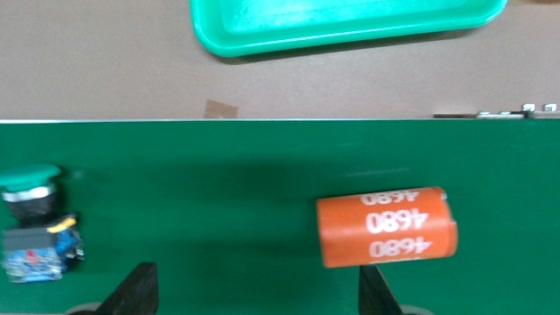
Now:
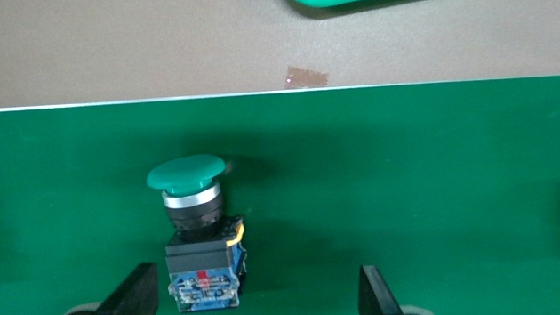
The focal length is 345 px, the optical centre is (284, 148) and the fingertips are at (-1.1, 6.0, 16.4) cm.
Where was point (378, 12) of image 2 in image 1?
[278, 61]
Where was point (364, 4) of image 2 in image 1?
[265, 55]
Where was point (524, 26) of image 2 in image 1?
[393, 79]
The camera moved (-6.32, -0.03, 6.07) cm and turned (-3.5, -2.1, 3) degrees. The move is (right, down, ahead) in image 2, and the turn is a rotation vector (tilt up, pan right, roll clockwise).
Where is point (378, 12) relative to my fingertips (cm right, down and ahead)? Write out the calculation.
Match in image 1: (278, 61)
Lens distortion: small
Without the rotation = (278, 61) rotated by (3.5, 2.1, -3) degrees = (285, 38)
Parallax in x = 285 - 378 = -93 px
Pixels from centre = 285 - 284 = 1 px
Depth = (focal length * move right - pixels from centre * move ahead) / parallax = (345 * (-6.32) - 1 * 6.07) / (-93) = (-2180.4 - 6.07) / (-93) = -2186.47 / (-93) = 23.5 cm
Right of the camera = (x - centre x) * depth / focal length = (378 - 284) * 23.5 / 345 = 6.4 cm
Down from the camera = (y - centre y) * depth / focal length = (12 - 148) * 23.5 / 345 = -9.3 cm
Offset = (right, down, depth) - fingertips = (6.4, -9.3, 23.5) - (-1.1, 6.0, 16.4) = (7.5, -15.3, 7.1) cm
Would the fingertips close on that exact spot? no
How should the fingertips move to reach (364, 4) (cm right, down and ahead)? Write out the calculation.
Match in image 1: (265, 55)
Lens distortion: small
Without the rotation = (265, 55) rotated by (3.5, 2.1, -3) degrees = (272, 33)
Parallax in x = 272 - 364 = -92 px
Pixels from centre = 272 - 284 = -12 px
Depth = (focal length * move right - pixels from centre * move ahead) / parallax = (345 * (-6.32) - (-12) * 6.07) / (-92) = (-2180.4 - (-72.84)) / (-92) = -2107.56 / (-92) = 22.9 cm
Right of the camera = (x - centre x) * depth / focal length = (364 - 284) * 22.9 / 345 = 5.3 cm
Down from the camera = (y - centre y) * depth / focal length = (4 - 148) * 22.9 / 345 = -9.6 cm
Offset = (right, down, depth) - fingertips = (5.3, -9.6, 22.9) - (-1.1, 6.0, 16.4) = (6.4, -15.6, 6.5) cm
Would the fingertips close on that exact spot? no
